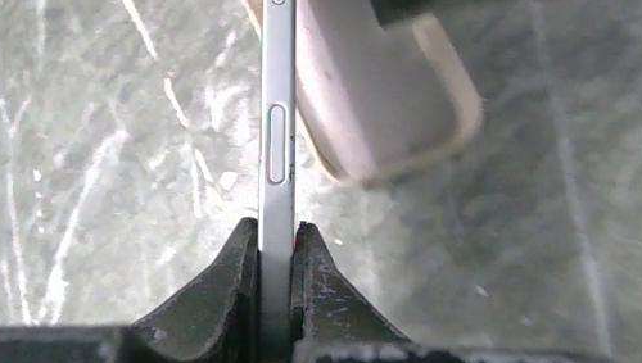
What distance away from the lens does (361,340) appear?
0.07 metres

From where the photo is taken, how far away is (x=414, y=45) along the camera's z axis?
0.716 ft

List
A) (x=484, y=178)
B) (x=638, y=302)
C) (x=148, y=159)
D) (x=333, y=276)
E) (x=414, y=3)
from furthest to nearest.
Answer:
(x=148, y=159)
(x=484, y=178)
(x=638, y=302)
(x=414, y=3)
(x=333, y=276)

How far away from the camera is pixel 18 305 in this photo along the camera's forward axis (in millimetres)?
305

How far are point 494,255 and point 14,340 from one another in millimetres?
186

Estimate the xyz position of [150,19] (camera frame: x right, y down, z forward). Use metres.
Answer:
(-0.086, -0.082, 0.276)

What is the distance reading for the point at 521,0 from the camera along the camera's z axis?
7.95 inches

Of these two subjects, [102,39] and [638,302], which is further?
[102,39]

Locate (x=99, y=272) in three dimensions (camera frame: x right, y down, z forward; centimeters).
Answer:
(-11.3, 4.6, 28.1)

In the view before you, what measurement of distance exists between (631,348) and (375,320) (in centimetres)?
14.0

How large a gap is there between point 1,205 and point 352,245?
21.9cm

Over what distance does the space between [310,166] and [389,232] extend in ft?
0.14

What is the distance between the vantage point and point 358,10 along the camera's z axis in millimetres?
229

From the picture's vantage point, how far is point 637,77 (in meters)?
0.18

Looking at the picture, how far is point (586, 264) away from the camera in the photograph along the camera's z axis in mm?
189

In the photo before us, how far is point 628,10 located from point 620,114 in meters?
0.04

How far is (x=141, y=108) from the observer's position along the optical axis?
10.85 inches

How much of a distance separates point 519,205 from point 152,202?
0.17 m

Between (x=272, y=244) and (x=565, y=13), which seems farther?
(x=565, y=13)

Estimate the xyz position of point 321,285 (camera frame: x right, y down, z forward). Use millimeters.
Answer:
(0, 18, 97)

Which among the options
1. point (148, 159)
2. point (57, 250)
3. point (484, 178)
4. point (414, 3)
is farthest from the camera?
point (57, 250)

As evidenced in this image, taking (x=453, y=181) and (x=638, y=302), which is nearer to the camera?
(x=638, y=302)

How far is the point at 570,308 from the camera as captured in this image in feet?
0.62
